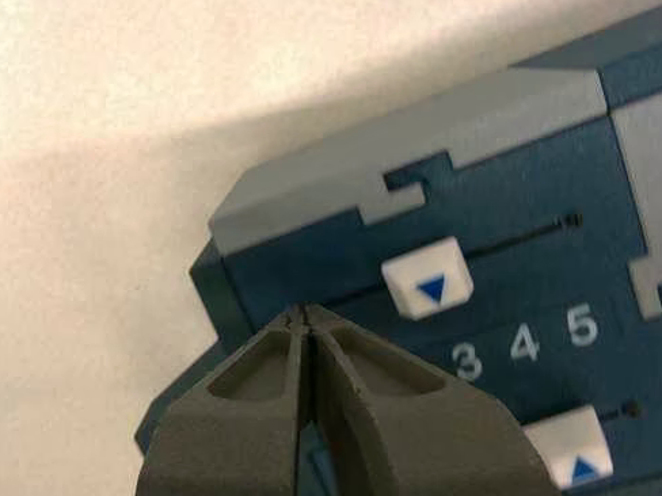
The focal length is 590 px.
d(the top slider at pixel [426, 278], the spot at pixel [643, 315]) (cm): 5.7
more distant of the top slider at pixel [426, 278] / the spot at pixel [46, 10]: spot at pixel [46, 10]
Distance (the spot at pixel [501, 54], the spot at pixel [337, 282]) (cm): 12.1
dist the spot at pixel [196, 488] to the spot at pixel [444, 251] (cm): 9.1
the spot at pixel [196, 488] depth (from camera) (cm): 6.9
